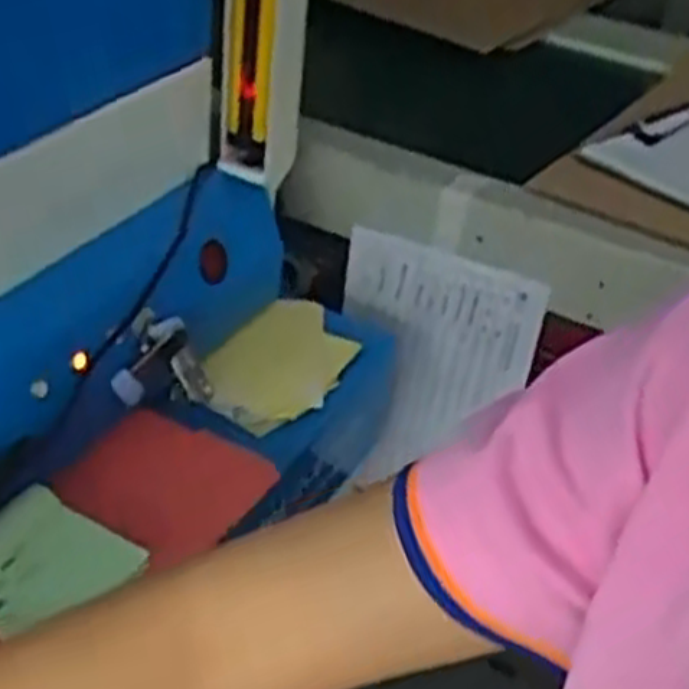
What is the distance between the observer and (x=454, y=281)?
0.74m

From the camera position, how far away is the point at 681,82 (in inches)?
35.63

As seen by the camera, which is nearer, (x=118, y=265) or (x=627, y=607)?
(x=627, y=607)

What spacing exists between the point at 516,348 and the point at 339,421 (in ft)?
0.49

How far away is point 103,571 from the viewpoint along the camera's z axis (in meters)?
0.51

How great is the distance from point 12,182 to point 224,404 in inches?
6.88

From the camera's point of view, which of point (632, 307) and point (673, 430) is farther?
point (632, 307)

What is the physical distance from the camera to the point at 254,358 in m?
0.67

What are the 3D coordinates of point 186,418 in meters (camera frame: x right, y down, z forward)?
(-0.091, 0.043, 0.607)

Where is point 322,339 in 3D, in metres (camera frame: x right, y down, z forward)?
(-0.015, -0.003, 0.698)

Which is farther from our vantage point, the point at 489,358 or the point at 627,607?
the point at 489,358

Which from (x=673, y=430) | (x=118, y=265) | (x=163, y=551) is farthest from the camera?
(x=118, y=265)

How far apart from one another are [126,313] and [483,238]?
24.5 cm

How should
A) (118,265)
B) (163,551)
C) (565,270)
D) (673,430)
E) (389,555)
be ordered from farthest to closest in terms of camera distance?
(565,270) > (118,265) > (163,551) > (389,555) > (673,430)

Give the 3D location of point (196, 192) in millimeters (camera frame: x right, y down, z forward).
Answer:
(-91, -93, 661)

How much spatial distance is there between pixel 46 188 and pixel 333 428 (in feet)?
0.73

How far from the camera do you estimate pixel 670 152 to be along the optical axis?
79.8 centimetres

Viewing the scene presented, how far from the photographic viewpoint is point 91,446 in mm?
563

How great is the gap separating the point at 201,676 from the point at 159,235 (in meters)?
0.34

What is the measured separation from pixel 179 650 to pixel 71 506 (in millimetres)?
216

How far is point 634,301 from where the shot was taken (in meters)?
0.70

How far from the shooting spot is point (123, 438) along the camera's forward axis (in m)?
0.57

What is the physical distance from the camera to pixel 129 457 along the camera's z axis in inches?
22.00
